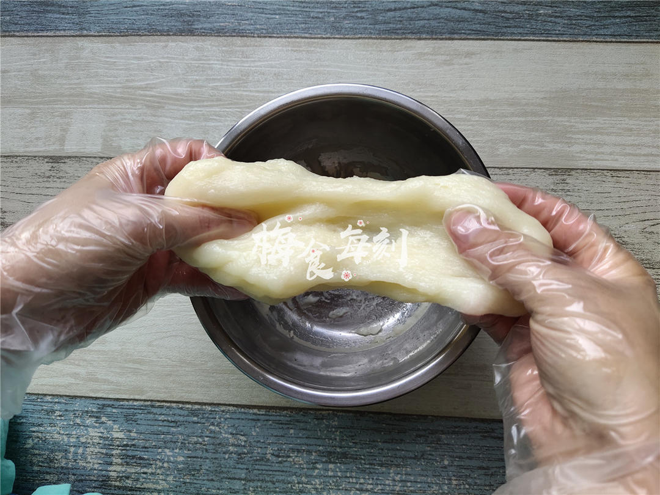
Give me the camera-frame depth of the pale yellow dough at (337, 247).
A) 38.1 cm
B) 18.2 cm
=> A
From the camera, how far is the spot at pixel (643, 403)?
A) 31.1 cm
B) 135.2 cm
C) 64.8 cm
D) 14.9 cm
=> A
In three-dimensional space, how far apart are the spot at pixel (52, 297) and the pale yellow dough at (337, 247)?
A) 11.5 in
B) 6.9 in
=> B
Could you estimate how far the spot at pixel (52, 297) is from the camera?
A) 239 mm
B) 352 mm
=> B
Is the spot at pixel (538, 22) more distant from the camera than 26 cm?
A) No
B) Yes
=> B
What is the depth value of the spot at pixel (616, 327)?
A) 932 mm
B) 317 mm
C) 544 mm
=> B
